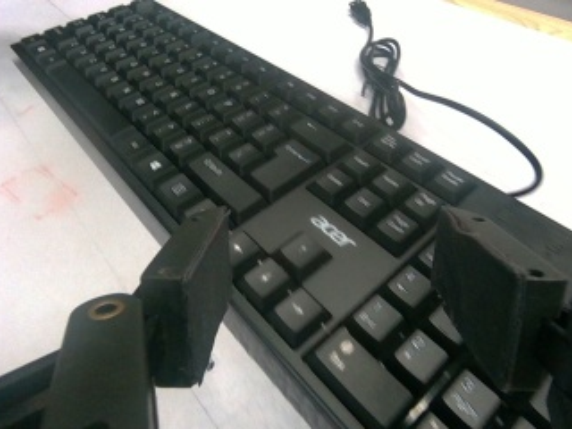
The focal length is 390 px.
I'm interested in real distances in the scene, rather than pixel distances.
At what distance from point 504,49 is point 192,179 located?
287 millimetres

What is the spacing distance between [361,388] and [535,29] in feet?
1.238

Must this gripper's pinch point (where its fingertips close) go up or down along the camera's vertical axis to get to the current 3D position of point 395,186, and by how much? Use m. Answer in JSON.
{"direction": "up", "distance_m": 0.019}

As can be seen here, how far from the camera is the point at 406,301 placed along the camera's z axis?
142 mm

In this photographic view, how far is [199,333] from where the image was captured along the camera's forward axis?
7.7 cm

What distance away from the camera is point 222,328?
0.526 feet

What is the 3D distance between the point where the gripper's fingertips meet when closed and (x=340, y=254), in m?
0.053

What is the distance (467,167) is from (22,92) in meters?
0.319

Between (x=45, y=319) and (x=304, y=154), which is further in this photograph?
(x=304, y=154)

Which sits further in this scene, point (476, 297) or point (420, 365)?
point (420, 365)

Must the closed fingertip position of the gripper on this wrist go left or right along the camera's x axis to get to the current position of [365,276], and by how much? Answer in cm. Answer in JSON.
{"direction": "right", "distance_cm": 2.0}

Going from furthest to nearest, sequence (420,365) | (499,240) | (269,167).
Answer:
(269,167)
(420,365)
(499,240)

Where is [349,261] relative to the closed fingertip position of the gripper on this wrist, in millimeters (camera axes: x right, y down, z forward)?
(14, 13, 48)

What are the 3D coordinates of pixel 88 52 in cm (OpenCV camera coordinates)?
(-14.8, -12.1, 29.4)

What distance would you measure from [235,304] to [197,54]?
0.199 meters

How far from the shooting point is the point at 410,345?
0.132m

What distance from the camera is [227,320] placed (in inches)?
6.32

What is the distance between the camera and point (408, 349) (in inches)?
5.16

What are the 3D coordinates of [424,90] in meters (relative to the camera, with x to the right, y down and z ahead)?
(0.101, -0.090, 0.278)

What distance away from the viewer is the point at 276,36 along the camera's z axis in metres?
0.340

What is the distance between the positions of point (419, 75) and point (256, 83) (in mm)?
127

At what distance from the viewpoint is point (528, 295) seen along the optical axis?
68 mm

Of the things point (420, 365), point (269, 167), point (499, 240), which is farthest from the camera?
point (269, 167)

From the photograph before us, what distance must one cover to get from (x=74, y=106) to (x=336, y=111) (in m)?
0.169

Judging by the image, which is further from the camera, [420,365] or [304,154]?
[304,154]

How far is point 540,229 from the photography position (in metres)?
0.165

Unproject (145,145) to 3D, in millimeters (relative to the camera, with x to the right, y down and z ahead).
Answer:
(-76, -38, 214)
